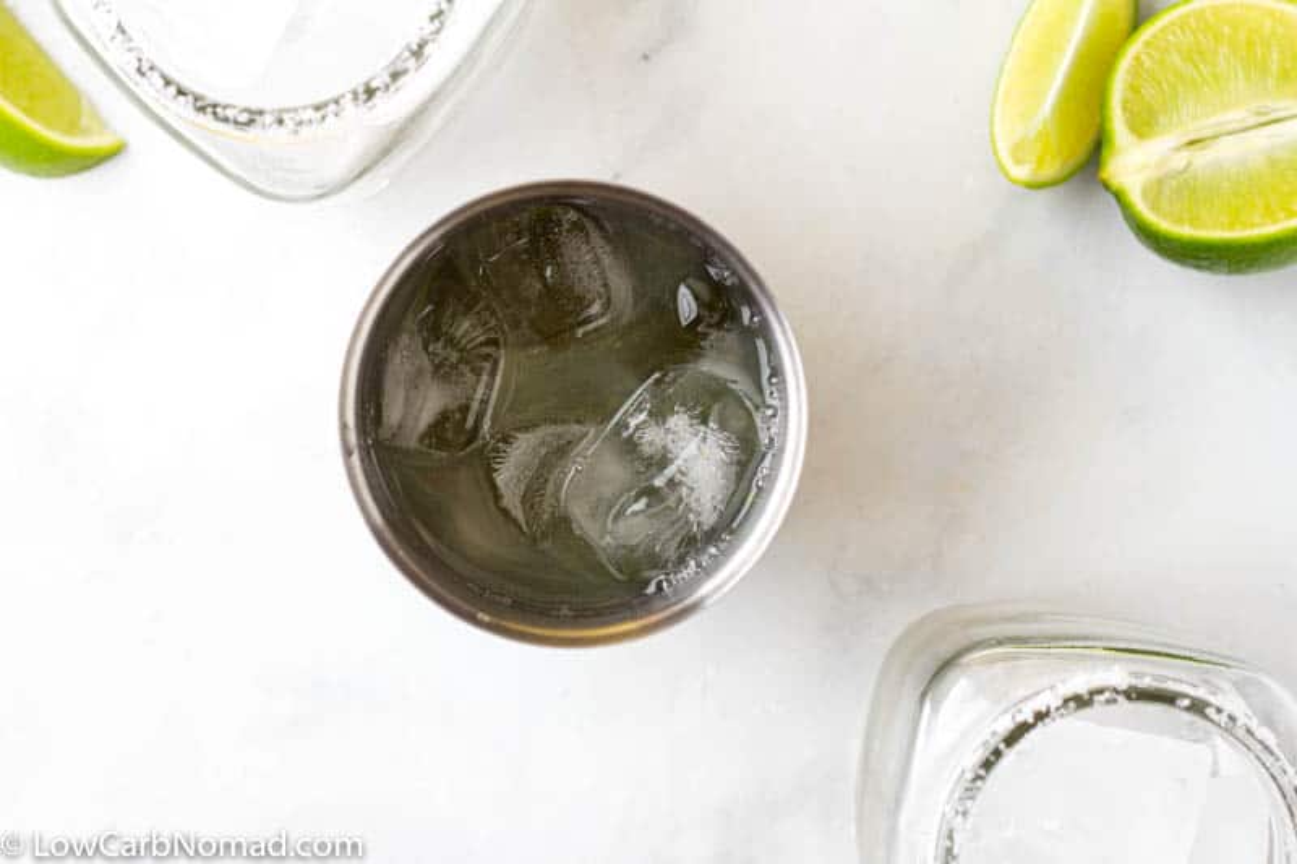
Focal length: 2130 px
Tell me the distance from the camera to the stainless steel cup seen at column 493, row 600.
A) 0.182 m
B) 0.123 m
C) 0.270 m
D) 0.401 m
D) 0.401 m
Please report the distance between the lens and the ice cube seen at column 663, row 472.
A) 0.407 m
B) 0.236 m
A) 0.407 m
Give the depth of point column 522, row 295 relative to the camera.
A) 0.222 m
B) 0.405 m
B) 0.405 m
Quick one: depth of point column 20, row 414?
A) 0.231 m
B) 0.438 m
B) 0.438 m
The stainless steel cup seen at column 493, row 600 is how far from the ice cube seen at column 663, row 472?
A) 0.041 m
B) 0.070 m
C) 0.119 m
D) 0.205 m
A) 0.041 m
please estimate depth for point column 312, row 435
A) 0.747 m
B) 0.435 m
B) 0.435 m
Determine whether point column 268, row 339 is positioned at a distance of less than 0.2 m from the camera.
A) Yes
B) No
B) No
